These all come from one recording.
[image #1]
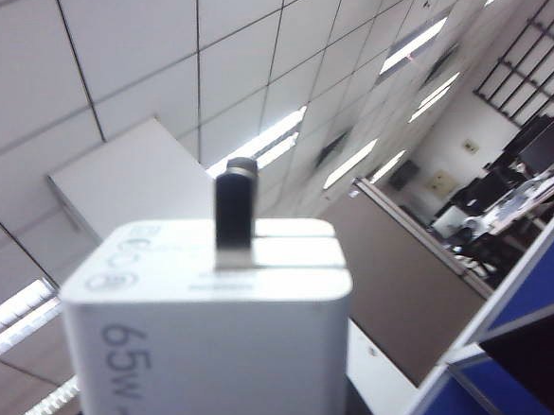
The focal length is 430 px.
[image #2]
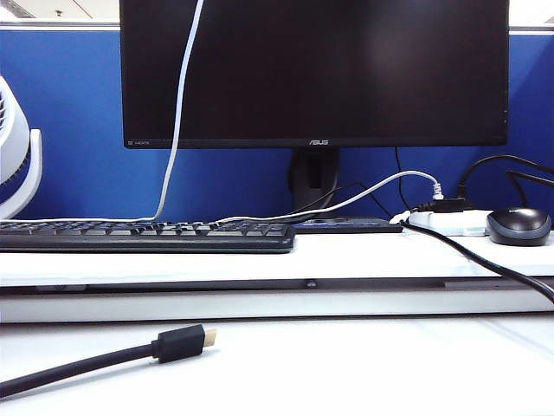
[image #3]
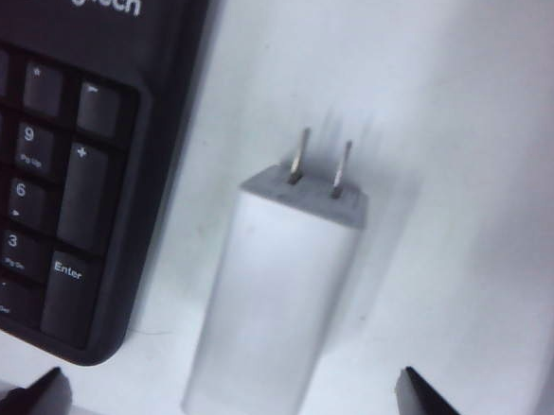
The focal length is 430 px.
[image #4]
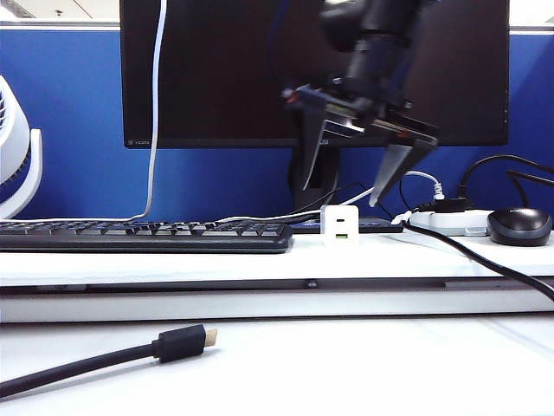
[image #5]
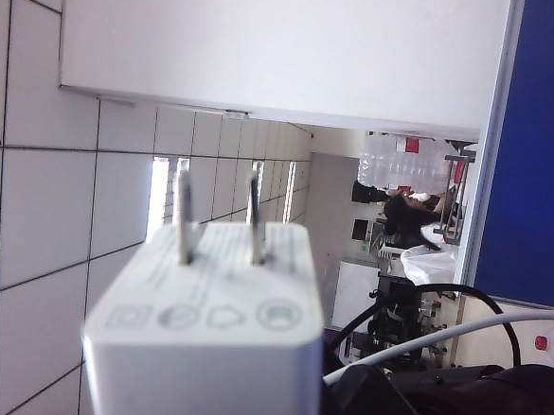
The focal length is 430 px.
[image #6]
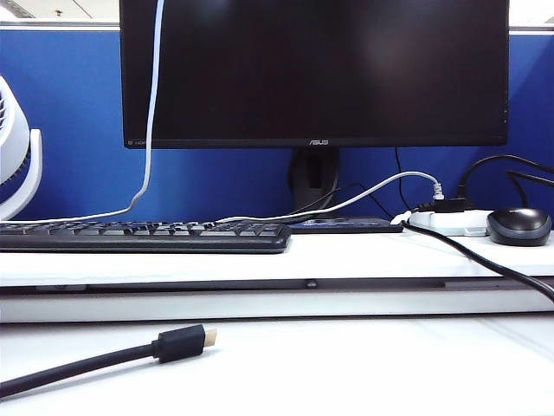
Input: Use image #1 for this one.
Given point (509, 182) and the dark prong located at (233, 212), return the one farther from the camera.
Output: Point (509, 182).
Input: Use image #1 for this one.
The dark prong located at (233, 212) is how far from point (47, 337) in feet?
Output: ~12.3 feet.
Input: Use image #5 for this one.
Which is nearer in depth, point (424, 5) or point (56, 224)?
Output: Point (424, 5).
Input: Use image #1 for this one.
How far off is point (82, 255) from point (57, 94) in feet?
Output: ~4.6 feet.
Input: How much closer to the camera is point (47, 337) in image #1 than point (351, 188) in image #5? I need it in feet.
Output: 5.8 feet.
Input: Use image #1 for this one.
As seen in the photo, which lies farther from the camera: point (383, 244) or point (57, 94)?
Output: Point (383, 244).
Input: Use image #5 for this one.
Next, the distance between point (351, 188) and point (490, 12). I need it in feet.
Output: ~11.2 feet.
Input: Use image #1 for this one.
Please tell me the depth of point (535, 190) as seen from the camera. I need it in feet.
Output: ~14.0 feet.
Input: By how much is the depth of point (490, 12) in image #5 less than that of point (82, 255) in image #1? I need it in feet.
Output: 4.2 feet.
